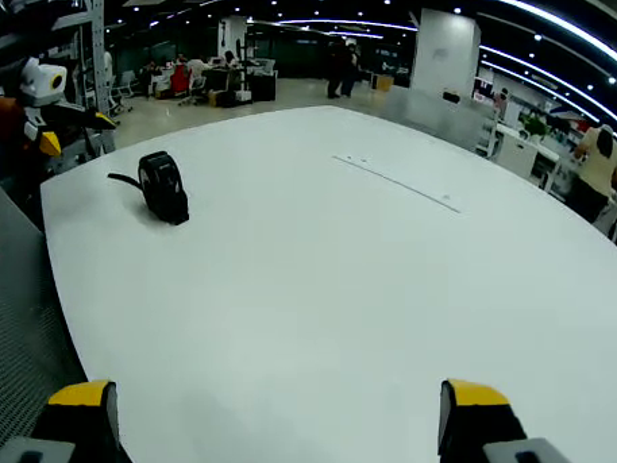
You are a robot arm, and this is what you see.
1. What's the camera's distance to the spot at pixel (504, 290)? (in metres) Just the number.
0.326
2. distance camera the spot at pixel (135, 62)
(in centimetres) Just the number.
476.0
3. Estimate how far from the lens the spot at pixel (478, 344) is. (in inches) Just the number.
9.9
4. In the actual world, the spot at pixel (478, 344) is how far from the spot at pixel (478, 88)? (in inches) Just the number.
268.9
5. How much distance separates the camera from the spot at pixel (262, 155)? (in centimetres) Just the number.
59.7
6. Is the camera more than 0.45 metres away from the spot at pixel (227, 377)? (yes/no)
No
